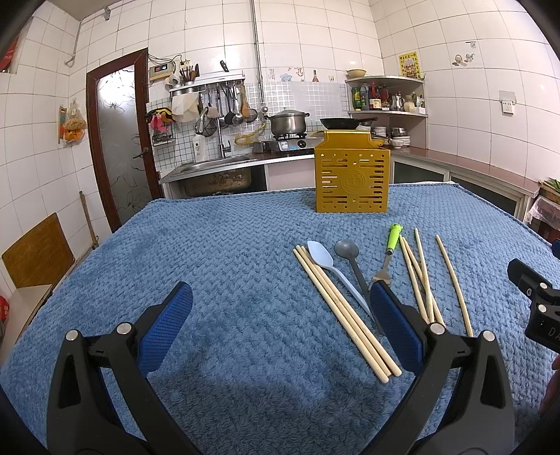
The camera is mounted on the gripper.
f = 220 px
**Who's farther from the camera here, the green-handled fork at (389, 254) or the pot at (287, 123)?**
The pot.

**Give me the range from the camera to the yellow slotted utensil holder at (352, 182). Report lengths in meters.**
0.403 m.

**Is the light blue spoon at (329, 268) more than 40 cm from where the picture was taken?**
No.

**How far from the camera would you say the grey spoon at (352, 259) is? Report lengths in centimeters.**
27.1 cm.

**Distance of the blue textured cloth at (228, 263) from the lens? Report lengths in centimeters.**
30.2 cm.

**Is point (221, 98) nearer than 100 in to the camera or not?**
Yes.

